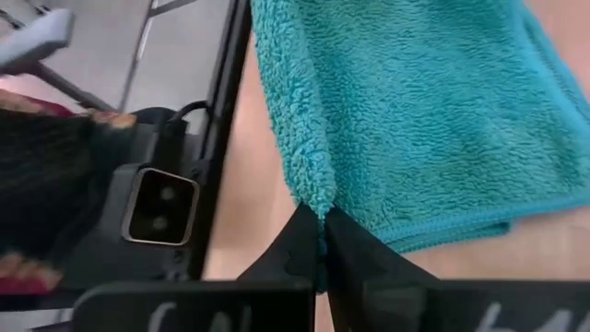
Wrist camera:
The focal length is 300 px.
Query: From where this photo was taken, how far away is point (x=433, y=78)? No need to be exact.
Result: 14 cm
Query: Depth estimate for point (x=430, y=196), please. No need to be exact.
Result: 12 cm
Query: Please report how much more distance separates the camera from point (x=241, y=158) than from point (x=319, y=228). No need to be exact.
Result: 13 cm
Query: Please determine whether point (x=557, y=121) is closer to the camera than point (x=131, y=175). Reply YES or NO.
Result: YES
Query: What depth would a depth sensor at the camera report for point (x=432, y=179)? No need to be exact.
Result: 13 cm
